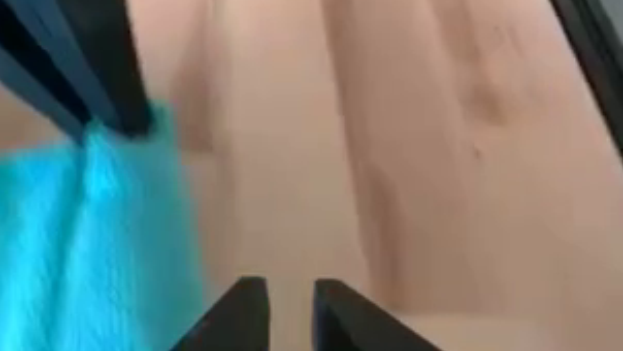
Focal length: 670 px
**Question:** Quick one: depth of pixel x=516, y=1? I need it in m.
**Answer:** Roughly 0.287 metres.

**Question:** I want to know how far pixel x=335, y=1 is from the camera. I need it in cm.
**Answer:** Roughly 27.0 centimetres.

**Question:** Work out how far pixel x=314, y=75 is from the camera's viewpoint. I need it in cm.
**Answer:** Roughly 24.4 centimetres.

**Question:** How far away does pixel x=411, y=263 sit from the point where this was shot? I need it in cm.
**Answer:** Roughly 20.4 centimetres.

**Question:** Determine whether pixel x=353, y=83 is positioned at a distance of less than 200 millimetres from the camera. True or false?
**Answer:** False.

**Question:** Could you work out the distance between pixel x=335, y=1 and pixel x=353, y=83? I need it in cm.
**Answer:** Roughly 4.5 centimetres.

